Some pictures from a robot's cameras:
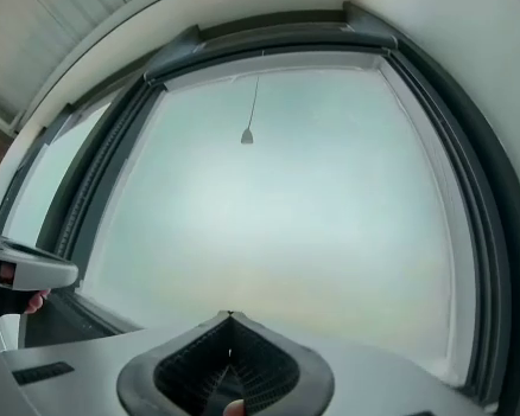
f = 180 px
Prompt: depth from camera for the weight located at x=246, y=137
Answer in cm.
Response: 39.0

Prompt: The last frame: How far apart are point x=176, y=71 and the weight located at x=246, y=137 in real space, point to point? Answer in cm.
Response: 43.0

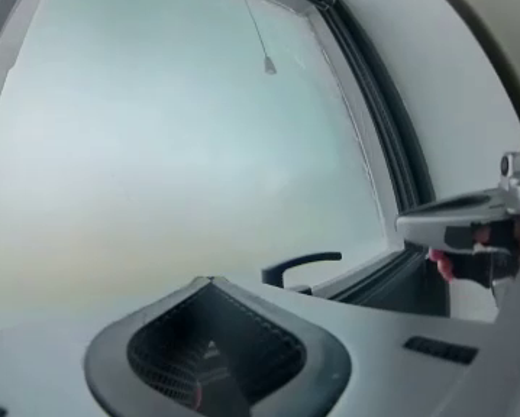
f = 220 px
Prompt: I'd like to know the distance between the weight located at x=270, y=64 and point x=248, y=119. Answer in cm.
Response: 17.3

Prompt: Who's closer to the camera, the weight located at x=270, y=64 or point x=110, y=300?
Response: point x=110, y=300

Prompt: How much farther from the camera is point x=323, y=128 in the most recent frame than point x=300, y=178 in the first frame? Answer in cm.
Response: 14.1

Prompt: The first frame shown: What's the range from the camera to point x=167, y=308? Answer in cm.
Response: 25.3

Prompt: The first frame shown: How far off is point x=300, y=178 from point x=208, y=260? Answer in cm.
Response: 21.8

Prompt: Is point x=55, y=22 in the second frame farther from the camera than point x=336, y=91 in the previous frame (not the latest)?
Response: No.

